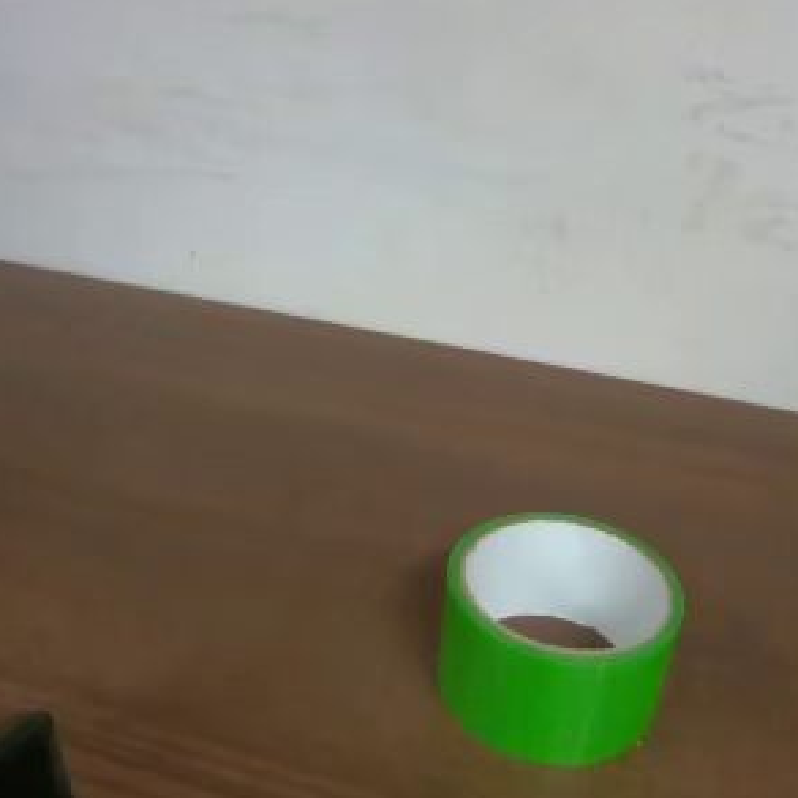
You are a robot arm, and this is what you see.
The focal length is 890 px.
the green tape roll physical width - 0.08 m
